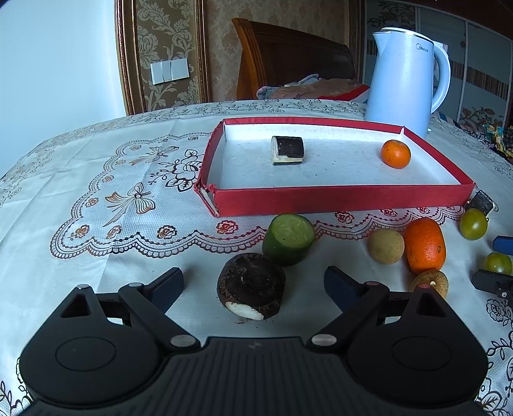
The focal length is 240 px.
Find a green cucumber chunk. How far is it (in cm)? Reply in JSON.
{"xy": [288, 239], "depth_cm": 15.5}
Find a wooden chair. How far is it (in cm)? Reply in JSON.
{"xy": [295, 60], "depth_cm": 130.7}
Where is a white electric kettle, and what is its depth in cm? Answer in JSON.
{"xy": [404, 76], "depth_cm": 34.0}
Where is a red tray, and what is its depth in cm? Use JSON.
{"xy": [346, 197], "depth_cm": 19.9}
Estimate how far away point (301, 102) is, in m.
0.589
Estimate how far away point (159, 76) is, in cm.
77.4
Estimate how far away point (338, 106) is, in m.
0.573
